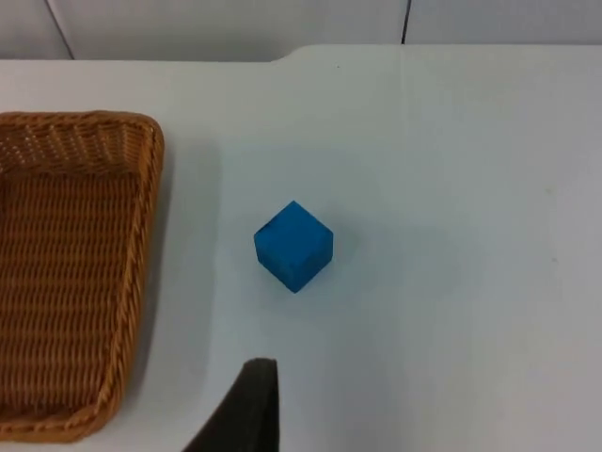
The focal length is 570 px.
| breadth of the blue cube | 6.6 centimetres |
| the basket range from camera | 47.6 centimetres |
